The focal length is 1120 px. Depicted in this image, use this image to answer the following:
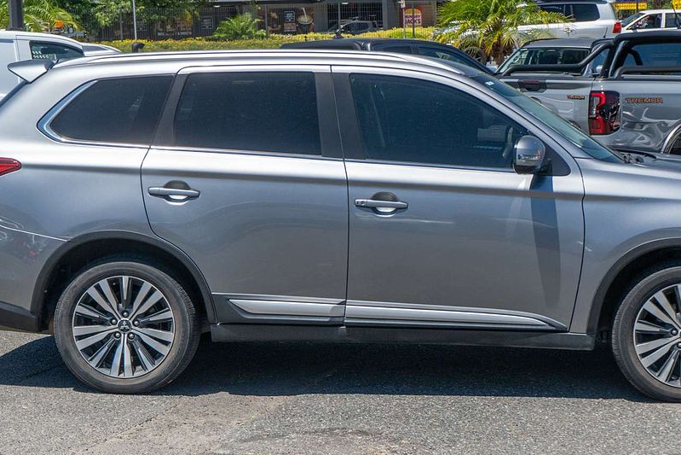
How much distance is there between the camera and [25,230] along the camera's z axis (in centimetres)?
609

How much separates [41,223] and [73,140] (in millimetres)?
488

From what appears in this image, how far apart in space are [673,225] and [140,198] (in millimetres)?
2773

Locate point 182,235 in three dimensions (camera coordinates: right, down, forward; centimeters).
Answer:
(-83, 4, 594)

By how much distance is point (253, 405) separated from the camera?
5.95 m

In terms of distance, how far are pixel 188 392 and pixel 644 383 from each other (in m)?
2.47

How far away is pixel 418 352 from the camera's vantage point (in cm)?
702

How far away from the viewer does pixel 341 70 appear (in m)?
6.04

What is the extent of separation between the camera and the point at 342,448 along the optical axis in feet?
17.1

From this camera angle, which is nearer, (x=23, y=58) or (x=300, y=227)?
(x=300, y=227)

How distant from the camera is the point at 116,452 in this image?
527 cm

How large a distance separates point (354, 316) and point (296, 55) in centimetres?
147

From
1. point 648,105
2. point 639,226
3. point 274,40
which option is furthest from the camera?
point 274,40

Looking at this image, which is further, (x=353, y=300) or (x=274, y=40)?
(x=274, y=40)

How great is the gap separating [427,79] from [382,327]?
133 cm

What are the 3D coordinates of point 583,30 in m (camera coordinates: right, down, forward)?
(6.85, -5.56, 31.22)

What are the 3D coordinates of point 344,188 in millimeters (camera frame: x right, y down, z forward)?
(23, -204, 5813)

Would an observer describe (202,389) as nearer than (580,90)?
Yes

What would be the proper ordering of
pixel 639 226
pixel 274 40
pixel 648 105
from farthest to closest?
pixel 274 40 → pixel 648 105 → pixel 639 226

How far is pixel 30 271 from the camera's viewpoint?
6.09 m

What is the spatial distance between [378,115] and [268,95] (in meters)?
0.62

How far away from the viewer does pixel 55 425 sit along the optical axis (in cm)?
571

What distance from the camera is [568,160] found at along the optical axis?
18.9 feet
